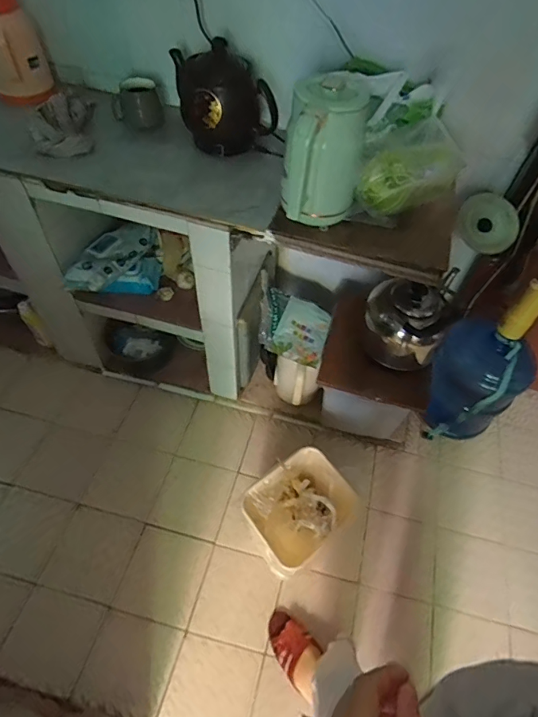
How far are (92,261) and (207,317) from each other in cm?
32.7

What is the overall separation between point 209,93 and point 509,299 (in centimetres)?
93.8

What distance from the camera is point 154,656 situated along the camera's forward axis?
1.129m

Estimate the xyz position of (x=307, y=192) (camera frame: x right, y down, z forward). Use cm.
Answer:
(7.4, -31.7, 81.1)

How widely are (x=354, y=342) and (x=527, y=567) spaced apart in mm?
786

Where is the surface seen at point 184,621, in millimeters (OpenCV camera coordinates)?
(-198, 636, 1166)

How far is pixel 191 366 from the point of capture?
1722 millimetres

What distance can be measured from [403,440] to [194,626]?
764mm

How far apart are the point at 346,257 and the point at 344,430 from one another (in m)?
0.708

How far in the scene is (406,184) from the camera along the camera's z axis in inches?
31.92

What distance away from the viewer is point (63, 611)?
117.8 centimetres

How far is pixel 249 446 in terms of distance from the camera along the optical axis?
1.424 m

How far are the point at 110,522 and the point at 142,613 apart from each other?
0.245 metres

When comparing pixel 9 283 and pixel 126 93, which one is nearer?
pixel 126 93

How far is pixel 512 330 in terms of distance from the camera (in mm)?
1126

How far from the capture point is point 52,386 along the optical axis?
60.97 inches

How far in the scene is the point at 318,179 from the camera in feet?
2.627

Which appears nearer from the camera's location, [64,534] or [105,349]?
[64,534]

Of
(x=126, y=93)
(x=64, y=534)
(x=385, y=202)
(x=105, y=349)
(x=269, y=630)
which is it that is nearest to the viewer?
(x=385, y=202)

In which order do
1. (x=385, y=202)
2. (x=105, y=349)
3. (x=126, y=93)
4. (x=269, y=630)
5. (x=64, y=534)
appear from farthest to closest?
(x=105, y=349) > (x=64, y=534) > (x=269, y=630) > (x=126, y=93) > (x=385, y=202)

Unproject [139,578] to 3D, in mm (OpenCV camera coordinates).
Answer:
(-323, 554, 1218)

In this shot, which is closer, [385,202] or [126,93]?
[385,202]

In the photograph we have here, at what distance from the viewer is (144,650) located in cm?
113.5
